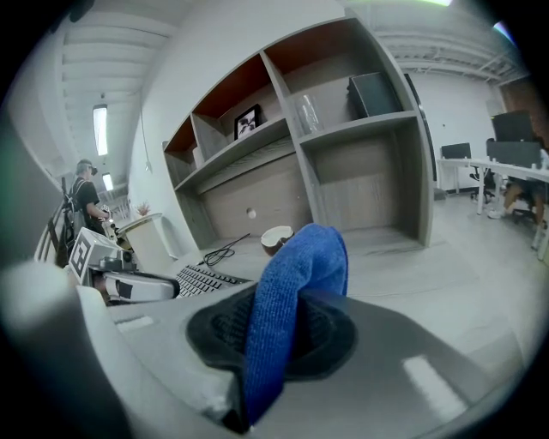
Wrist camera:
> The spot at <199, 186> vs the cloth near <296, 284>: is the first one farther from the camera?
yes
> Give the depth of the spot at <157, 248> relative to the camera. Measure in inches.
Depth: 37.9 inches.
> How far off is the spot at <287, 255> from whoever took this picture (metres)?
Close to 0.085 metres.
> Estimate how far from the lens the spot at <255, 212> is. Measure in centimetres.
Close to 54.4 centimetres.
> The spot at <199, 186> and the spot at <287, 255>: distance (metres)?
My estimate is 0.708 metres.
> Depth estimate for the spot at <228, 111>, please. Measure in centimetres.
41.1 centimetres from the camera.
